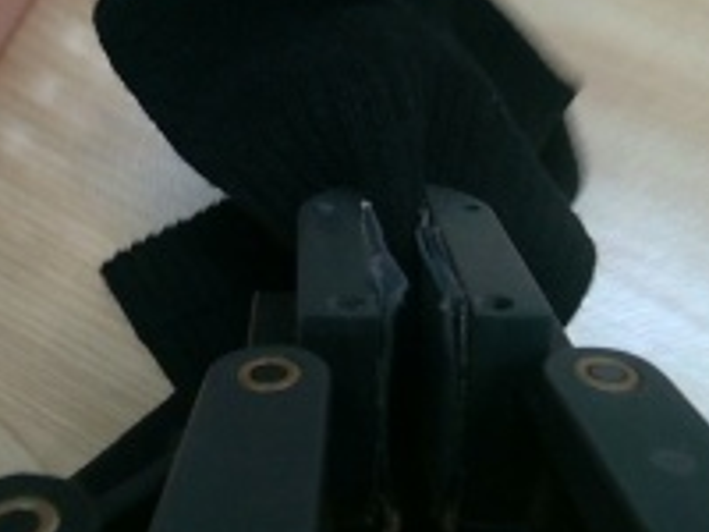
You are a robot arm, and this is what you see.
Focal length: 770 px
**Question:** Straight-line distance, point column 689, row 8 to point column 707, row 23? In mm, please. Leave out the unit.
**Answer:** 5

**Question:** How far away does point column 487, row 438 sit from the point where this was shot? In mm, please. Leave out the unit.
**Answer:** 80

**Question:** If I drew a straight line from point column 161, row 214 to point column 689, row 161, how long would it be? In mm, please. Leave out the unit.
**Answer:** 126

